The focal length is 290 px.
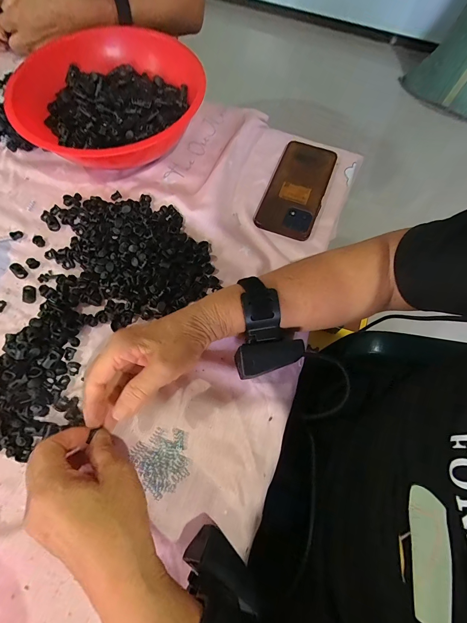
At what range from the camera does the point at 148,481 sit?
28.4 centimetres

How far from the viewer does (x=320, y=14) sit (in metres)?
1.511

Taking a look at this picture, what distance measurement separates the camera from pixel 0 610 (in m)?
0.251

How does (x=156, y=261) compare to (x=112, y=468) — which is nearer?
(x=112, y=468)

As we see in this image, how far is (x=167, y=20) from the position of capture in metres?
0.574

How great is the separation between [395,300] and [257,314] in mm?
157

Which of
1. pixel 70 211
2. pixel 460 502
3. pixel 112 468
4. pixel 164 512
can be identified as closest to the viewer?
pixel 460 502

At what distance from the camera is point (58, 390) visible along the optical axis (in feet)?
1.015

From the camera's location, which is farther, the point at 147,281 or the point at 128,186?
the point at 128,186

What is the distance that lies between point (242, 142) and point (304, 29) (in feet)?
6.082

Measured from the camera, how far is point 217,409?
30.9 cm

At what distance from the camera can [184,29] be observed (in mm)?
577

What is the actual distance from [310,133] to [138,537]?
193.3cm

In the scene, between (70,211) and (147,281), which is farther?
(70,211)

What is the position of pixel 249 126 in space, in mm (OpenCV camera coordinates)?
(25, -281, 446)

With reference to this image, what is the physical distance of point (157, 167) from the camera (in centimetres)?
42.2

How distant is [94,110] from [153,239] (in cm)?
21.1

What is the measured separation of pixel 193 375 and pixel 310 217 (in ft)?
0.838

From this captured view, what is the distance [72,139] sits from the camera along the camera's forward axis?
1.328 ft

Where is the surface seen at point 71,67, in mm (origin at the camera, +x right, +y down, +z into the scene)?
(-240, -362, 436)

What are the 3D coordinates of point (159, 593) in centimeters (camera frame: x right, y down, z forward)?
(-4.8, 18.3, 19.0)

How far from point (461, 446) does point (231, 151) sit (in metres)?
0.424

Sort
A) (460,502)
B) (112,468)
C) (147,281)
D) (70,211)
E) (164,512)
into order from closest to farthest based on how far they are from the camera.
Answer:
(460,502), (112,468), (164,512), (147,281), (70,211)
